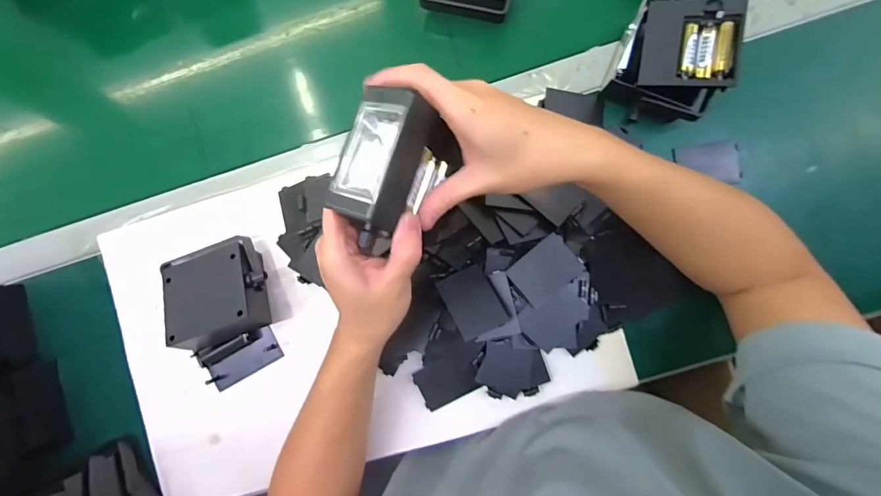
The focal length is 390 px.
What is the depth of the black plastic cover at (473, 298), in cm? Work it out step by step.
Edges: (457, 272), (489, 331)
True size ≈ 6.3 cm
Apparent size = √((489 − 457)² + (331 − 272)²) = 67 px
Distance from the camera = focal length × true size ÷ apparent size = 390 × 6.3 ÷ 67 = 36.7 cm
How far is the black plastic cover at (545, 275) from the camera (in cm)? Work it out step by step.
Edges: (519, 290), (570, 249)
True size ≈ 6.2 cm
Apparent size = √((570 − 519)² + (290 − 249)²) = 65 px
Distance from the camera = focal length × true size ÷ apparent size = 390 × 6.2 ÷ 65 = 37.2 cm
